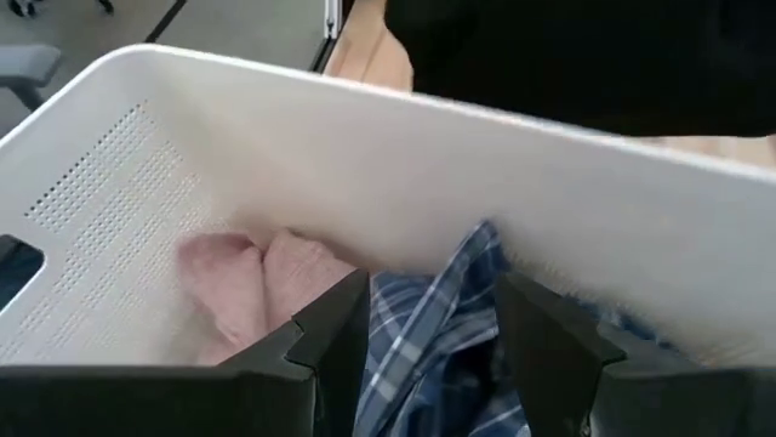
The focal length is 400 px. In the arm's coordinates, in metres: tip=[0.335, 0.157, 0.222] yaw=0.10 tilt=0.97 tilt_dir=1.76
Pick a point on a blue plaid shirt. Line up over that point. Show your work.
Blue plaid shirt: pixel (451, 302)
Where the gripper would land: (440, 363)
Error right in the image ~ 0.006 m
Error up in the image ~ 0.023 m
Image right, in the arm's axes = (cos(yaw), sin(yaw)) = (cos(0.10), sin(0.10)) = (0.995, 0.100)
Image up, in the arm's axes = (-sin(yaw), cos(yaw)) = (-0.100, 0.995)
Move = error right * image right + error up * image up = 0.006 * (0.995, 0.100) + 0.023 * (-0.100, 0.995) = (0.004, 0.023) m
Goal = tip + move = (0.335, 0.157) + (0.004, 0.023) = (0.339, 0.180) m
Distance to move = sqrt(0.004**2 + 0.023**2) = 0.023 m
Lined up already (within 0.02 m)? 0.023 >= 0.02, so no
